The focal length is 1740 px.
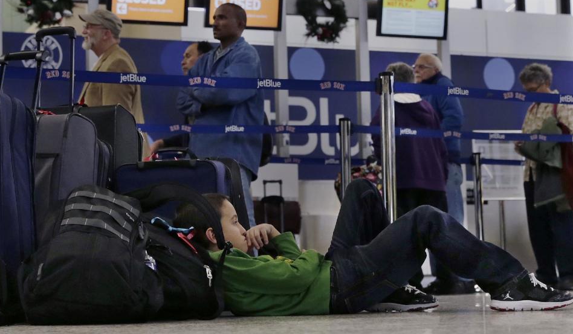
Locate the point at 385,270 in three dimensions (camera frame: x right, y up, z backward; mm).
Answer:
(340, -353, -5930)

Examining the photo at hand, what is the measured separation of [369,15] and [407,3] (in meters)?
0.40

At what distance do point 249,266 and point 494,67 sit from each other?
45.1 ft

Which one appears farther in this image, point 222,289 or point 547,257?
point 547,257

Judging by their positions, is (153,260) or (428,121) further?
(428,121)

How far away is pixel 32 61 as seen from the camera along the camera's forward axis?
1609cm

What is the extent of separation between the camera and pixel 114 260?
5121mm

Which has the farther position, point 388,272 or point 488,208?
point 488,208

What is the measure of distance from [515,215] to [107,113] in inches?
431

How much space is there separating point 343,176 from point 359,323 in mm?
6901

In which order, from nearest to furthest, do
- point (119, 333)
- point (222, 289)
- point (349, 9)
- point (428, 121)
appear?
point (119, 333)
point (222, 289)
point (428, 121)
point (349, 9)

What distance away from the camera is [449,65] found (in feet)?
59.2

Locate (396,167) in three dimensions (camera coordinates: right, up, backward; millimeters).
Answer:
(715, 0, -11258)

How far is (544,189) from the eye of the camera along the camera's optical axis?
39.5 feet

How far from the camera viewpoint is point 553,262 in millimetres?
12384

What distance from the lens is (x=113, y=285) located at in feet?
16.8

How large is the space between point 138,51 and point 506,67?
4643mm

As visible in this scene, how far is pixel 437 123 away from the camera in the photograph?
12.0m

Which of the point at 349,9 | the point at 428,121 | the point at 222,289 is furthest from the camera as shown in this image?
the point at 349,9

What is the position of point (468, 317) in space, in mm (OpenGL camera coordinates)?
(594, -494, -5676)

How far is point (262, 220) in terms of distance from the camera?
16.2 meters

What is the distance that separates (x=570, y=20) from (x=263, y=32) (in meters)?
4.13

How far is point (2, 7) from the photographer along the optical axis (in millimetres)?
16170
